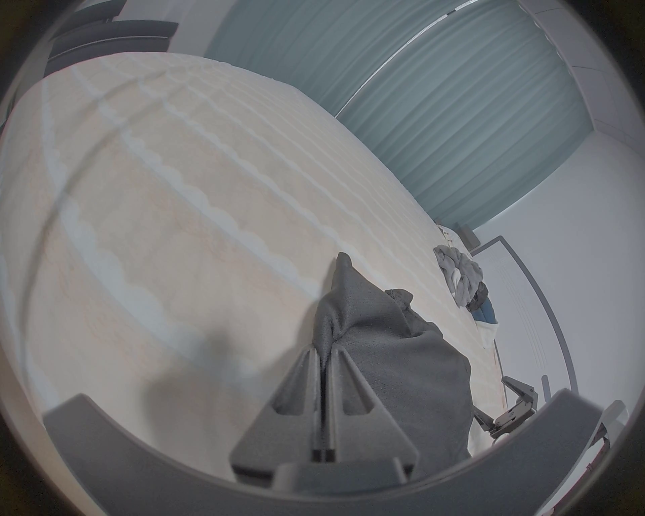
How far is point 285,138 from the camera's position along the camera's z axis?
255mm

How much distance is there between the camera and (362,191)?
0.349m

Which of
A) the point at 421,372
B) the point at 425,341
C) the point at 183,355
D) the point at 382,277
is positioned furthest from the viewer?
the point at 382,277

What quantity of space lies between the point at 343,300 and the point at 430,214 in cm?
184.6

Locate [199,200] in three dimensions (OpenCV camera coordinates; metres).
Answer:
(-0.090, -0.043, 0.109)

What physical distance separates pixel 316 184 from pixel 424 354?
0.256 m

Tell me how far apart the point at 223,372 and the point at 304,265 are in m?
0.096

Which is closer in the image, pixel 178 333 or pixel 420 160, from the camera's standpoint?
pixel 178 333

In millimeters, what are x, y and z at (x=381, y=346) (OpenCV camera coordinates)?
(51, 74, 133)

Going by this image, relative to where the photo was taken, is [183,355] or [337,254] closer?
[183,355]

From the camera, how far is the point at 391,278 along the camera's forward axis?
23.2 cm

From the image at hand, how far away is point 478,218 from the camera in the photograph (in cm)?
139.5

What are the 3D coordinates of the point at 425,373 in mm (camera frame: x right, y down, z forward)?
(111, 124, 149)

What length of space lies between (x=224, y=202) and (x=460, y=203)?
1.959 metres

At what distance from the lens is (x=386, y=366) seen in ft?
0.407

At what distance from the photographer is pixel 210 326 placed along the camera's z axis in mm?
78

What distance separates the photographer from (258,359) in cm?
8.5

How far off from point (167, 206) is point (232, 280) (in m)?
0.069

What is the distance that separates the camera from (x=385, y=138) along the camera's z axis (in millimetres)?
1221

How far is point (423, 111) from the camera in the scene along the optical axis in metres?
0.987

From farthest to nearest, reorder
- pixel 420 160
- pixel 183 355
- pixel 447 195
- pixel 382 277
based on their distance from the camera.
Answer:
pixel 447 195 > pixel 420 160 > pixel 382 277 > pixel 183 355

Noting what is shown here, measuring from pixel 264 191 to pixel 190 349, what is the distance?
0.143 m

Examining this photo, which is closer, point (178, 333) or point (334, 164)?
point (178, 333)
